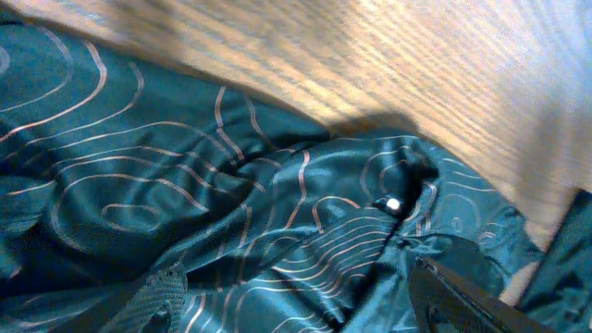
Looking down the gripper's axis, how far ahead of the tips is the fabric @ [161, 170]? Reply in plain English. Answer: The approach depth from the fingertips to the fabric @ [161, 170] is about 3.0 in.
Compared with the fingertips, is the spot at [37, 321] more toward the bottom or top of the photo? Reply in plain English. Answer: The spot at [37, 321] is nearer the bottom of the photo than the fingertips.
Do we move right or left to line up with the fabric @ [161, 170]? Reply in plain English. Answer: To bring the tool in line with the fabric @ [161, 170], nudge it left.
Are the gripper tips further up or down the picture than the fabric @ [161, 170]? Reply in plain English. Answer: The gripper tips are further down in the picture.
